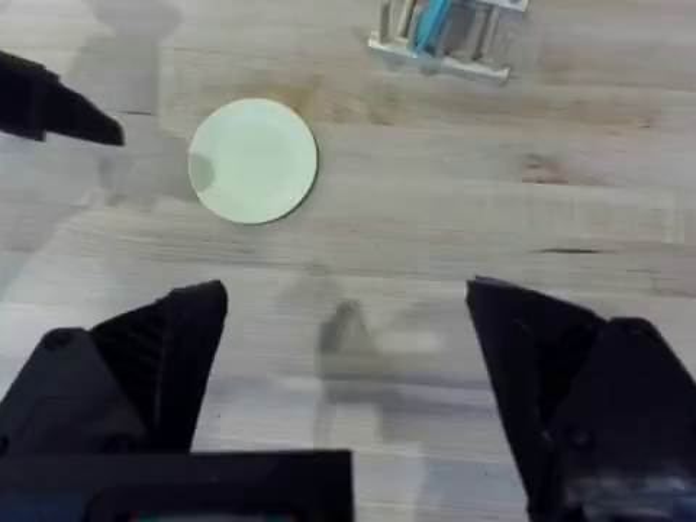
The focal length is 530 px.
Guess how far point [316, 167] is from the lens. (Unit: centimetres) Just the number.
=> 47.1
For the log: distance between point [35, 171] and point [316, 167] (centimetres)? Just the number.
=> 25.9
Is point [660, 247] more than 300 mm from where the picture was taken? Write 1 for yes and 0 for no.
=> 1
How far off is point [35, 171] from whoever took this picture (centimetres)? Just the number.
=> 48.2
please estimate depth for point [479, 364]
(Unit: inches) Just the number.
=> 17.5
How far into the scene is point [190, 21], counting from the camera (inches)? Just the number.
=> 19.5
